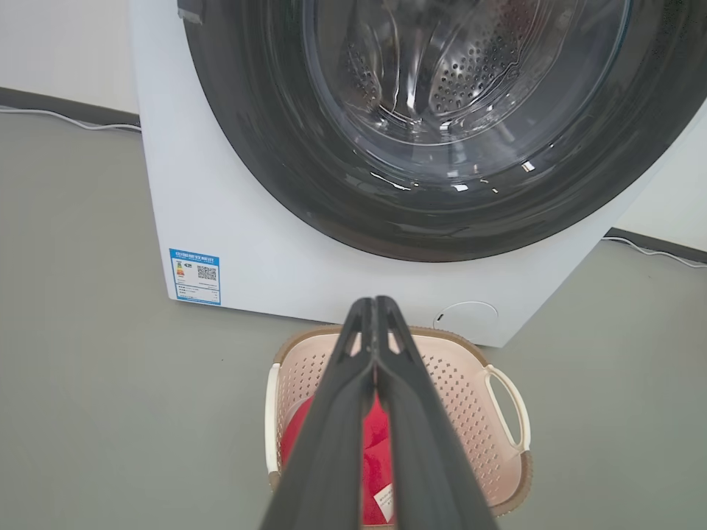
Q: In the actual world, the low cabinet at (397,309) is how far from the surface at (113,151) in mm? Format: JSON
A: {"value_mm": null}
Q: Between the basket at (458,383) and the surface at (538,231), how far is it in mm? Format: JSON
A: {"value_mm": 243}
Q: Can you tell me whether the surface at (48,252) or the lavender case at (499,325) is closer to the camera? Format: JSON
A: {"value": null}
